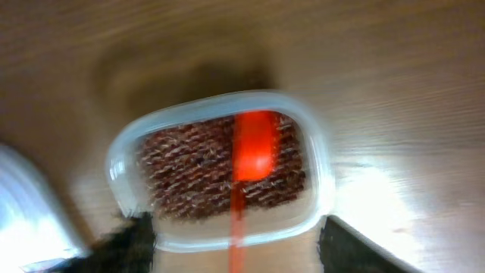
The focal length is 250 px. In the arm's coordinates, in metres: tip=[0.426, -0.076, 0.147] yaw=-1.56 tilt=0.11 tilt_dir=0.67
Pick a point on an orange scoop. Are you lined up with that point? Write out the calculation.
Orange scoop: at (255, 147)
Where the gripper would land: (250, 138)
Error right in the picture ≈ 0.004 m
Error up in the picture ≈ -0.007 m
Picture right, in the arm's axes = (cos(yaw), sin(yaw)) = (cos(-1.56), sin(-1.56)) = (0.011, -1.000)
Picture up, in the arm's axes = (-sin(yaw), cos(yaw)) = (1.000, 0.011)
Move = error right · picture right + error up · picture up = 0.004 · (0.011, -1.000) + (-0.007) · (1.000, 0.011) = (-0.007, -0.004) m
New position = tip + move = (0.426, -0.076) + (-0.007, -0.004) = (0.419, -0.080) m
Distance to move = √((-0.007)² + (-0.004)²) = 0.008 m
Lined up (within 0.02 m)? 0.008 < 0.02, so yes
